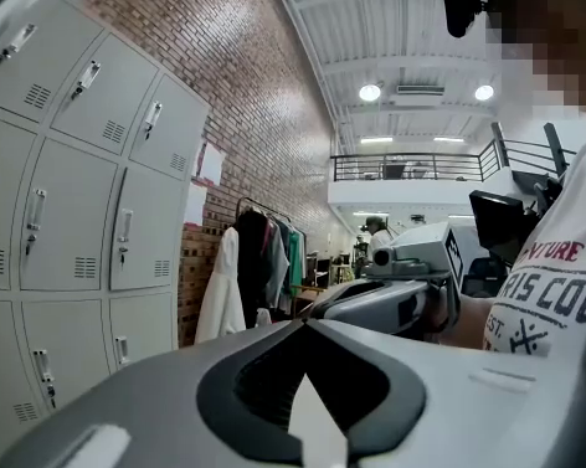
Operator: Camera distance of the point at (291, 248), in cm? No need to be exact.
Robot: 194 centimeters
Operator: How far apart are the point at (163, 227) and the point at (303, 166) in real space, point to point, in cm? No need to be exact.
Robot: 294 centimeters
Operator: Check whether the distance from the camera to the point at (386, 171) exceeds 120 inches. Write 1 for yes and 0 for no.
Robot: 1
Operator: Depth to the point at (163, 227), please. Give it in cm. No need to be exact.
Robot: 67 centimeters
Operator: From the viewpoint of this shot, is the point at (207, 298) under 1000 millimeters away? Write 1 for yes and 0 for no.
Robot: 0
